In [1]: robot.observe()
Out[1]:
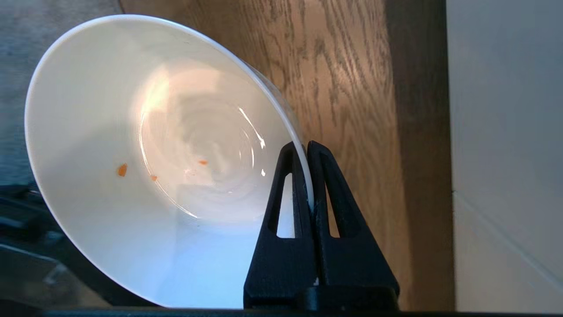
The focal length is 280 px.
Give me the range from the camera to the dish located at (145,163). Approximately 6.7 in.
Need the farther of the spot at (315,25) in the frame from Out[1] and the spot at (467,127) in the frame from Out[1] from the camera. The spot at (315,25) in the frame from Out[1].
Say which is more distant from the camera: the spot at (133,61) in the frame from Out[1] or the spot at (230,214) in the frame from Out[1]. The spot at (230,214) in the frame from Out[1].
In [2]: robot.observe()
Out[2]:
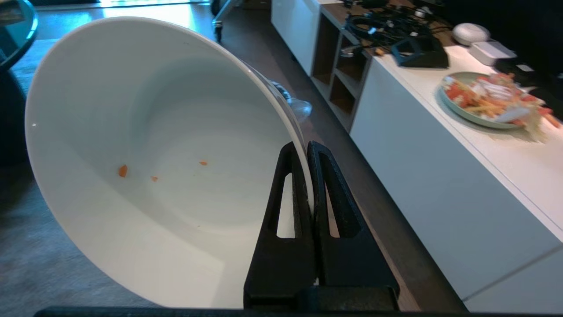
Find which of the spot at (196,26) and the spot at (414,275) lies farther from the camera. The spot at (196,26).
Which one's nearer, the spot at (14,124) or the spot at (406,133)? The spot at (406,133).
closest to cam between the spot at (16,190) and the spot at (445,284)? The spot at (445,284).
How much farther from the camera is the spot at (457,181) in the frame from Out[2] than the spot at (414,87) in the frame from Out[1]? 3.1 in.
